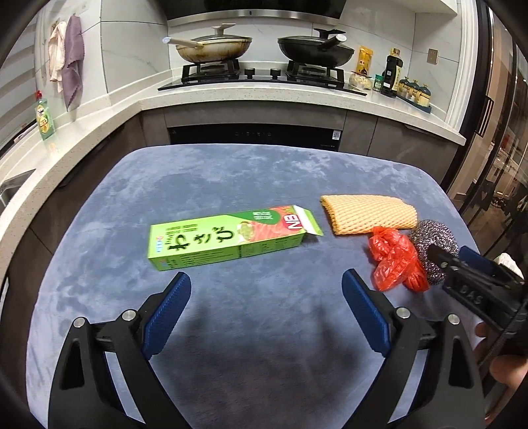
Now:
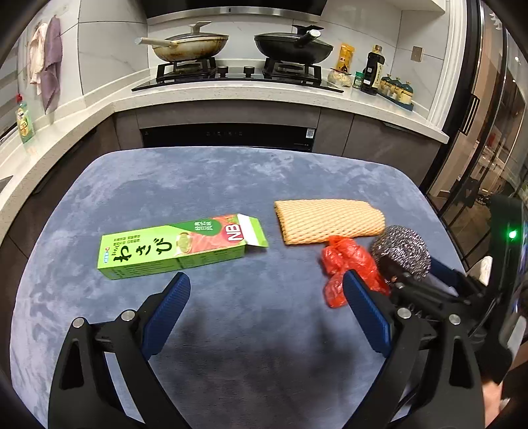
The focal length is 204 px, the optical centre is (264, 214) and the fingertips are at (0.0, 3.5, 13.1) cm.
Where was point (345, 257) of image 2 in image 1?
[391, 245]
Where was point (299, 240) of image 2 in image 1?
[348, 230]
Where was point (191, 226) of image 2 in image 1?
[250, 216]
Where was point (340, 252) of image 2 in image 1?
[386, 240]
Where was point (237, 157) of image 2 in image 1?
[277, 155]
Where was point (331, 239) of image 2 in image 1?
[375, 230]
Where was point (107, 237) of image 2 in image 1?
[158, 227]
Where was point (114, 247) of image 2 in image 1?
[167, 237]
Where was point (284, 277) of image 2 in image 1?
[337, 264]
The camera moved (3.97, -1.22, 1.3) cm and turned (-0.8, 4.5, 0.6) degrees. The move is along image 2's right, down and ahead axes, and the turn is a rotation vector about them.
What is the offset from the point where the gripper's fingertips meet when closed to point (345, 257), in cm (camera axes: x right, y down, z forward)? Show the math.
Match in image 1: (391, 245)
Lens distortion: too large to triangulate
Depth ≈ 16.8 cm
Right of the camera ≈ 7.1 cm
Down from the camera ≈ 3.9 cm
From the fingertips = (right, down, depth) − fingertips = (7.1, 3.9, 16.8) − (0.0, 3.5, 13.1) = (7.1, 0.4, 3.7) cm
Between the fingers? no
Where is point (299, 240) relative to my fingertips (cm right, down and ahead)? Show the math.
Match in image 1: (348, 230)
Lens distortion: too large to triangulate
Depth ≈ 20.3 cm
Right of the camera = (x − centre x) × depth / focal length = (299 − 264) × 20.3 / 204 = 3.5 cm
Down from the camera = (y − centre y) × depth / focal length = (240 − 214) × 20.3 / 204 = 2.6 cm
From the fingertips = (right, down, depth) − fingertips = (3.5, 2.6, 20.3) − (0.0, 3.5, 13.1) = (3.5, -0.9, 7.2) cm
Between the fingers? no
